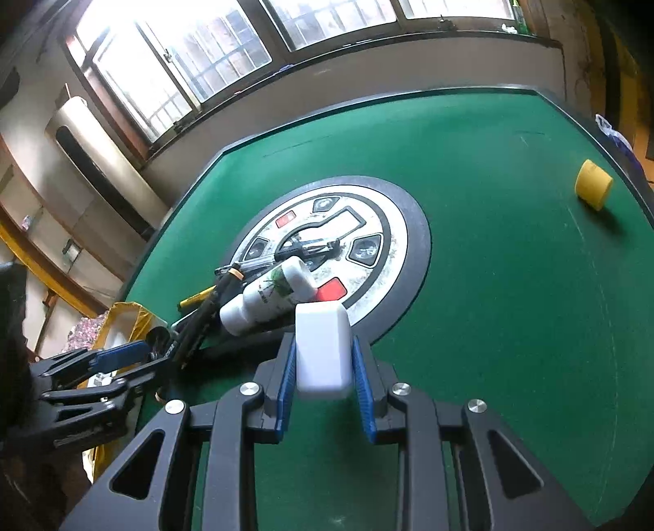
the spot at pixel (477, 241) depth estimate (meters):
0.167
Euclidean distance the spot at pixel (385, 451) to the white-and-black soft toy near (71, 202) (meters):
not in the image
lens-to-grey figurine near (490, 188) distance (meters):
not visible
